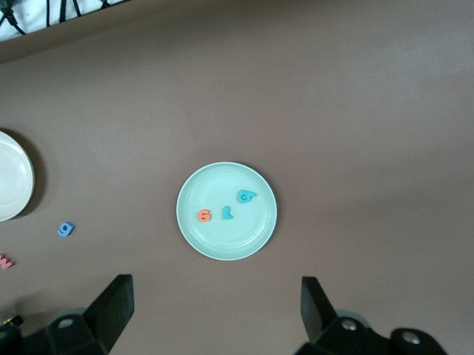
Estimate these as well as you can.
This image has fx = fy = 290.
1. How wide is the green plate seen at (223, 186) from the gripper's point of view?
0.201m
